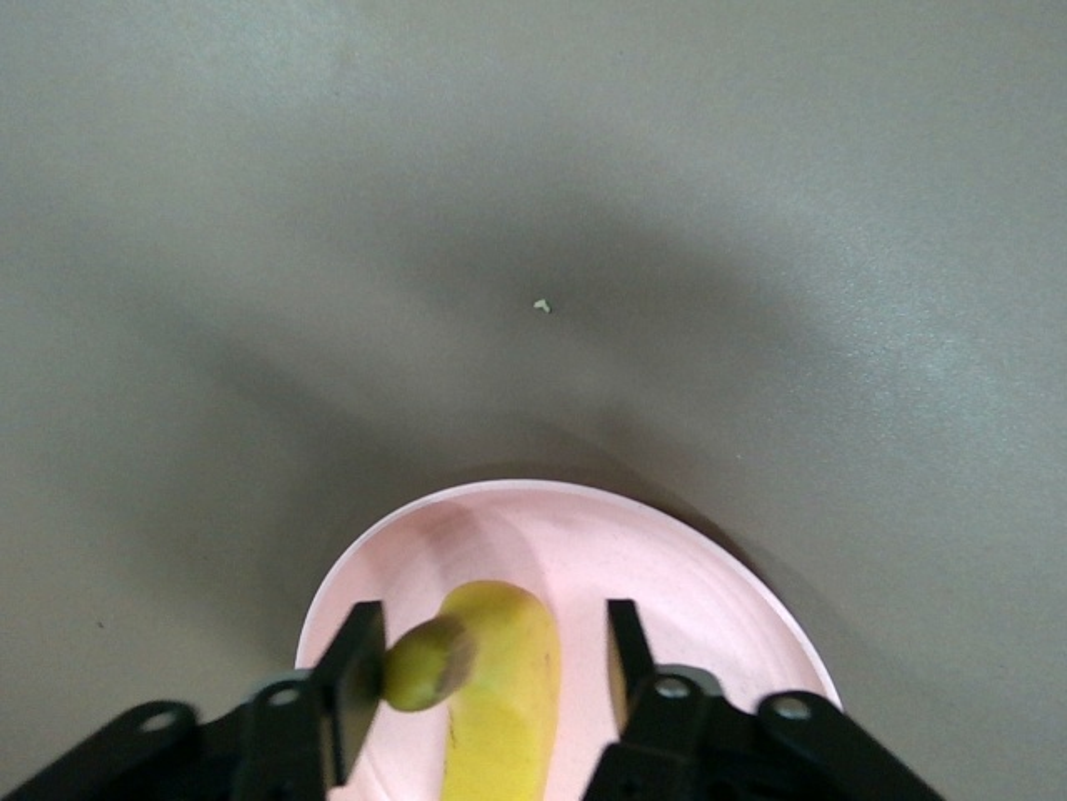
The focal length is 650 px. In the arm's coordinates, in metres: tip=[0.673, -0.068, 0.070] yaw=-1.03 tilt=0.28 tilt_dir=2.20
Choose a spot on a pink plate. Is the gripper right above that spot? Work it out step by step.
Pink plate: at (584, 546)
Where the gripper would land: (550, 555)
Offset right in the image ≈ 0.011 m
Offset up in the image ≈ 0.005 m
Image right, in the arm's axes = (cos(yaw), sin(yaw)) = (cos(-1.03), sin(-1.03)) = (0.515, -0.857)
Image up, in the arm's axes = (-sin(yaw), cos(yaw)) = (0.857, 0.515)
Move = offset right × image right + offset up × image up = 0.011 × (0.515, -0.857) + 0.005 × (0.857, 0.515) = (0.010, -0.007) m
New position = tip + move = (0.673, -0.068) + (0.010, -0.007) = (0.683, -0.075) m
Length of the move = √(0.010² + (-0.007)²) = 0.012 m
Lined up (within 0.02 m)? 0.012 < 0.02, so yes
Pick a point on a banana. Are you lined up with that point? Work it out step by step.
Banana: at (487, 654)
Where the gripper would land: (550, 555)
Offset right in the image ≈ -0.008 m
Offset up in the image ≈ -0.013 m
Image right, in the arm's axes = (cos(yaw), sin(yaw)) = (cos(-1.03), sin(-1.03)) = (0.515, -0.857)
Image up, in the arm's axes = (-sin(yaw), cos(yaw)) = (0.857, 0.515)
Move = offset right × image right + offset up × image up = -0.008 × (0.515, -0.857) + (-0.013) × (0.857, 0.515) = (-0.015, 0.000) m
New position = tip + move = (0.673, -0.068) + (-0.015, 0.000) = (0.658, -0.068) m
Length of the move = √((-0.015)² + 0.000²) = 0.015 m
Lined up (within 0.02 m)? 0.015 < 0.02, so yes
